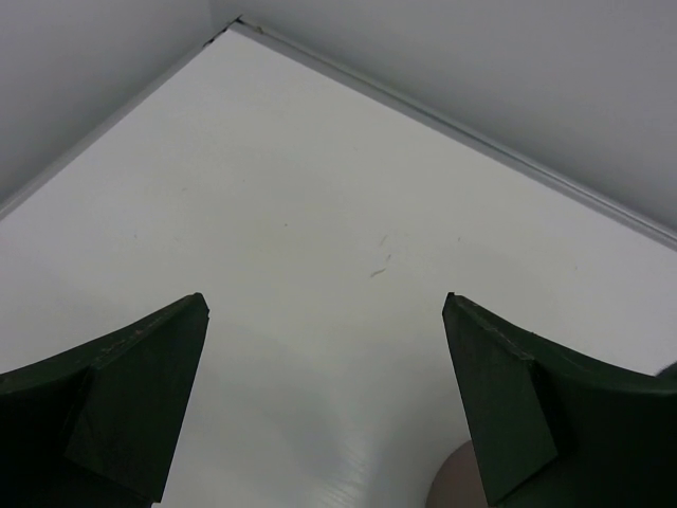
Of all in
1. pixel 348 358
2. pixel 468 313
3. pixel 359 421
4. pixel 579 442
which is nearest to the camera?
pixel 579 442

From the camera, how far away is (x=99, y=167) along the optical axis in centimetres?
45.7

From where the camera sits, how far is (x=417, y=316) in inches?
16.31

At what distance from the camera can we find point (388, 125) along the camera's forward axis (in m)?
0.530

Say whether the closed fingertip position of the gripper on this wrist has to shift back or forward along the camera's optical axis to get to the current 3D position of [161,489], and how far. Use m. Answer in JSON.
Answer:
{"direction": "back", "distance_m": 0.035}

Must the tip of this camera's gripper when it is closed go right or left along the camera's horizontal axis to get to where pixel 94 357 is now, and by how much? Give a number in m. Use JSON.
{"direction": "left", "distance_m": 0.048}

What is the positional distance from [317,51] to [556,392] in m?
0.617

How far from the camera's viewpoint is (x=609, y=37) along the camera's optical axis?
1.320ft

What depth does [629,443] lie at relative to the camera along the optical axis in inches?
2.17

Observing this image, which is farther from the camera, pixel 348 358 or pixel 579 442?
pixel 348 358

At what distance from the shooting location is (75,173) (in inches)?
17.77

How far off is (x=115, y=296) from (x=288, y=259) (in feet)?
0.550

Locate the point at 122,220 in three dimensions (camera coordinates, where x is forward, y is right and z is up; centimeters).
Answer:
(43.0, -23.0, 3.5)

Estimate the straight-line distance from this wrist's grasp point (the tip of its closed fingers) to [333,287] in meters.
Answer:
0.271

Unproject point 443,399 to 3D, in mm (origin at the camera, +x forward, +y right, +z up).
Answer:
(380, 93, -133)

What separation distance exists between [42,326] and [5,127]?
0.900 feet

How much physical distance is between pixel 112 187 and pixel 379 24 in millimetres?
373

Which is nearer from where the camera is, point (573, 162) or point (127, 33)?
point (573, 162)

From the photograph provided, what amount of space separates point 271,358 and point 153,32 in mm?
516

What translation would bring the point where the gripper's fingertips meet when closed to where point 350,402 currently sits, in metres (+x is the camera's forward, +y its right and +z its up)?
(0.221, 0.014, -0.114)

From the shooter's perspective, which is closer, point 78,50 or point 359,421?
point 359,421

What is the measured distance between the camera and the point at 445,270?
0.442 metres

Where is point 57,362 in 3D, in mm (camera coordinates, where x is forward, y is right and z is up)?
(88, -61, -23)

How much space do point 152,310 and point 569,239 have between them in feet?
1.500

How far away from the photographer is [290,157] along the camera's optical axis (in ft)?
1.606

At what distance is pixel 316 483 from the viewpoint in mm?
338

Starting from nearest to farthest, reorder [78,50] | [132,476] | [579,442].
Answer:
[579,442]
[132,476]
[78,50]
